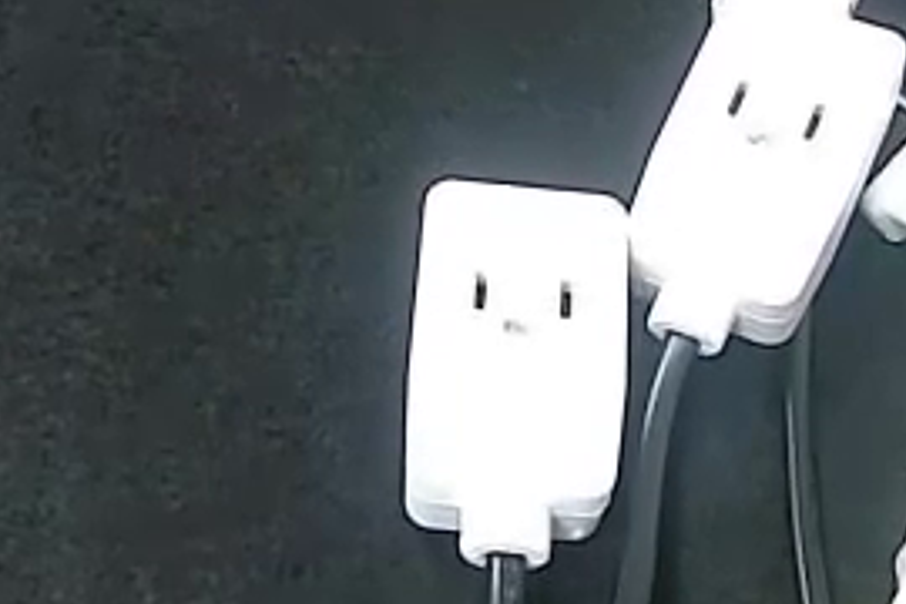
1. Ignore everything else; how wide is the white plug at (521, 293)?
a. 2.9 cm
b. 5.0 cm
a
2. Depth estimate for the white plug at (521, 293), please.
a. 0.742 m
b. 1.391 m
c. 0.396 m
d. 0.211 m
d
